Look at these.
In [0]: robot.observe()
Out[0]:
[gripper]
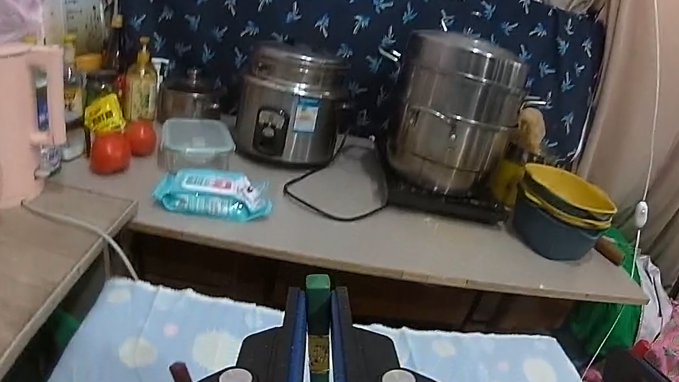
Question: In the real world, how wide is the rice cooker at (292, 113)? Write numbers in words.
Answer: two hundred thirty millimetres

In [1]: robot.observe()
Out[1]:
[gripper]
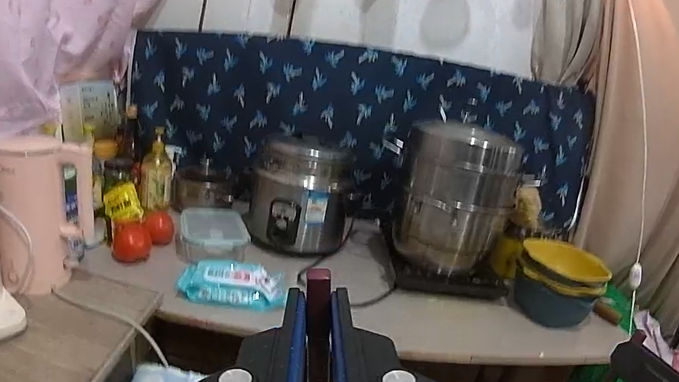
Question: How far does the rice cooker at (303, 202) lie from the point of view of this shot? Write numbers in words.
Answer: nine hundred twenty-eight millimetres

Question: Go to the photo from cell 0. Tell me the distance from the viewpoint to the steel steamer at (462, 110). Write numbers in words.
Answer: seven hundred sixty-eight millimetres

